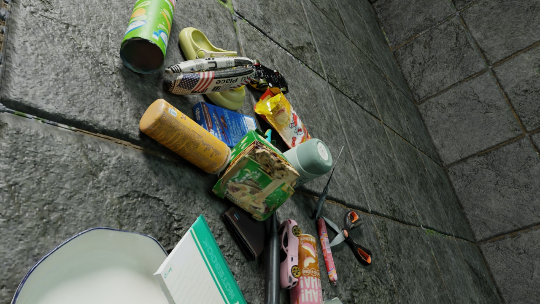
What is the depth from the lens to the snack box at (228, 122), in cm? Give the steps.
Edges: (192, 107), (256, 127)
Real span parallel to the image plane ~ 12.9 cm
Span in pixels = sqrt((256 - 192)**2 + (127 - 107)**2) = 67 px
Focal length ~ 390 px
Distance from the camera = focal length * real span / span in pixels = 390 * 12.9 / 67 = 75.1 cm
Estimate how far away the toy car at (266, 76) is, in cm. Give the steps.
Edges: (253, 76), (288, 91)
Real span parallel to the image plane ~ 9.4 cm
Span in pixels = sqrt((288 - 253)**2 + (91 - 76)**2) = 38 px
Distance from the camera = focal length * real span / span in pixels = 390 * 9.4 / 38 = 96.5 cm
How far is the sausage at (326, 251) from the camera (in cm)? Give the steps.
Edges: (319, 218), (334, 285)
Real span parallel to the image plane ~ 15.2 cm
Span in pixels = sqrt((334 - 319)**2 + (285 - 218)**2) = 69 px
Distance from the camera = focal length * real span / span in pixels = 390 * 15.2 / 69 = 85.9 cm
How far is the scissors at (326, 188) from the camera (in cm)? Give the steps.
Edges: (342, 147), (315, 219)
Real span parallel to the image plane ~ 17.5 cm
Span in pixels = sqrt((342 - 315)**2 + (219 - 147)**2) = 77 px
Distance from the camera = focal length * real span / span in pixels = 390 * 17.5 / 77 = 88.6 cm
